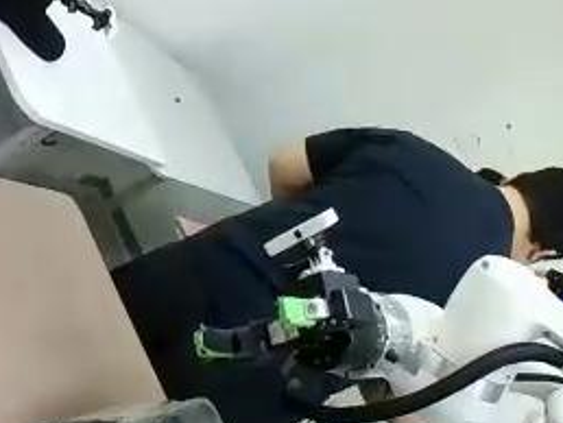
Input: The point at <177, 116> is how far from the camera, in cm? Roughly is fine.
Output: The point at <177, 116> sits 239 centimetres from the camera.
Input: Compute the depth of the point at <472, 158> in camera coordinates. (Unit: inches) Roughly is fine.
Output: The estimated depth of the point at <472, 158> from the camera is 136 inches.
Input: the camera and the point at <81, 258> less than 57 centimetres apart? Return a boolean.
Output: false
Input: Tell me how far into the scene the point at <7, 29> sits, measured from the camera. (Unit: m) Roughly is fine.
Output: Measured from the camera, the point at <7, 29> is 1.21 metres away.
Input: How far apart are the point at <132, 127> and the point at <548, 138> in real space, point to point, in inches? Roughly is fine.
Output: The distance of the point at <132, 127> from the point at <548, 138> is about 91 inches.
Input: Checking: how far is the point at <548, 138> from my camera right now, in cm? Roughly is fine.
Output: The point at <548, 138> sits 337 centimetres from the camera.
